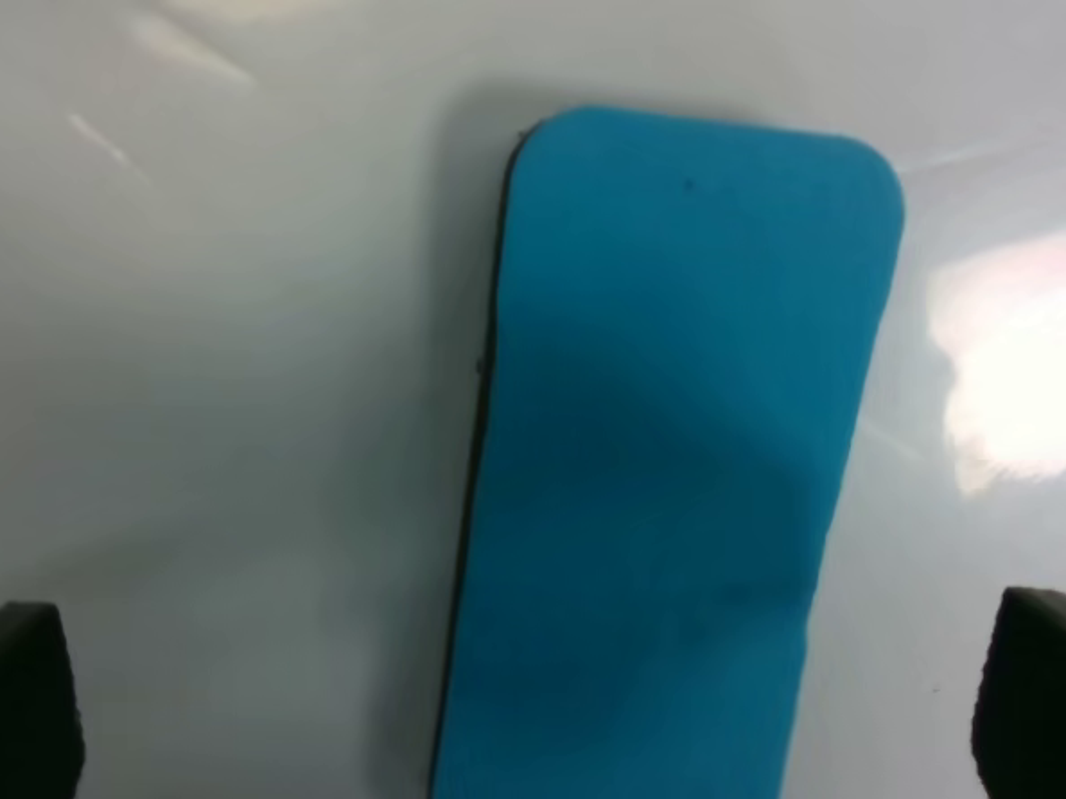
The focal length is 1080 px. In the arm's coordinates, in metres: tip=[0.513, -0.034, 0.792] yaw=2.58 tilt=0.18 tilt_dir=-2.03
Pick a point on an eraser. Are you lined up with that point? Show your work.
Eraser: pixel (675, 487)
Going straight down, the gripper lands at: (528, 628)
Offset right in the image ≈ 0.018 m
Offset up in the image ≈ 0.020 m
Image right, in the arm's axes = (cos(yaw), sin(yaw)) = (cos(2.58), sin(2.58)) = (-0.846, 0.533)
Image up, in the arm's axes = (-sin(yaw), cos(yaw)) = (-0.533, -0.846)
Move = offset right × image right + offset up × image up = 0.018 × (-0.846, 0.533) + 0.020 × (-0.533, -0.846) = (-0.026, -0.007) m
Target = tip + move = (0.513, -0.034) + (-0.026, -0.007) = (0.487, -0.041) m
Distance to move = √((-0.026)² + (-0.007)²) = 0.027 m
Lined up (within 0.02 m)? 0.027 ≥ 0.02, so no
